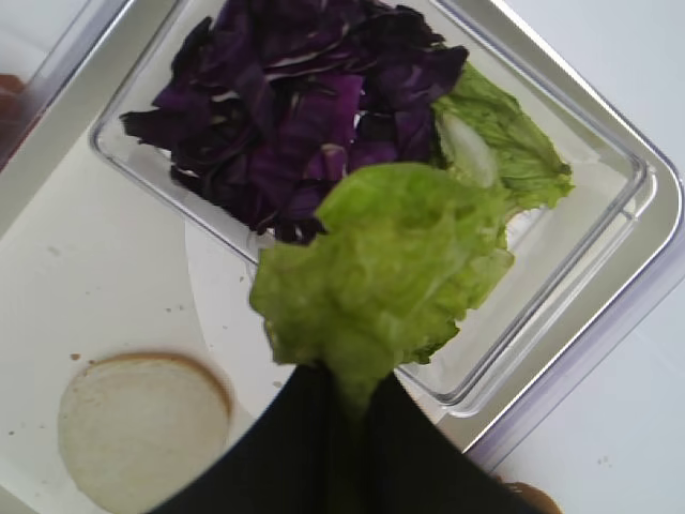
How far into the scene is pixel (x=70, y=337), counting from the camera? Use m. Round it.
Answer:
0.27
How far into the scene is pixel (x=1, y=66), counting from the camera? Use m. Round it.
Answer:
0.25
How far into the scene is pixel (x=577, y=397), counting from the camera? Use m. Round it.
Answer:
0.28
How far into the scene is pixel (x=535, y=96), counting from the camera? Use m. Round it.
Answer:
0.25
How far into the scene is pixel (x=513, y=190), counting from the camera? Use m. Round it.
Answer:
0.25
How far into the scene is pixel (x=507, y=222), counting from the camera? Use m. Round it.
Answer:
0.26
